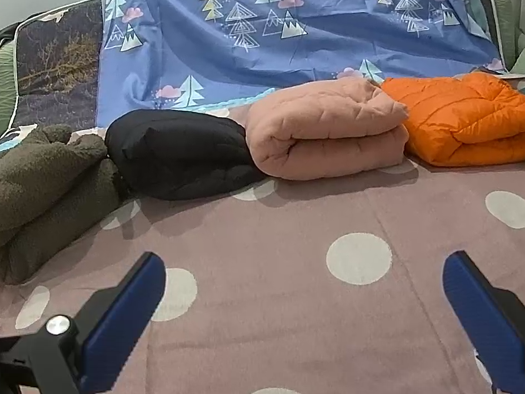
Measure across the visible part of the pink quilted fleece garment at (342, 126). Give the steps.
True size ≈ 21.7 cm
Edges: (247, 138), (405, 119)
Apparent size = √((405 - 247)² + (138 - 119)²) = 159 px
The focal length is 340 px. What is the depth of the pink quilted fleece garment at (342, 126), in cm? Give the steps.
Distance = focal length · true size / apparent size = 340 · 21.7 / 159 = 46.4 cm
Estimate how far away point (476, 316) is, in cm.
8.7
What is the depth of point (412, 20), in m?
1.13
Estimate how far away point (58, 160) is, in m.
0.35
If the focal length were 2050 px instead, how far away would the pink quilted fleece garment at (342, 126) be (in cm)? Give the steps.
Distance = focal length · true size / apparent size = 2050 · 21.7 / 159 = 279.8 cm
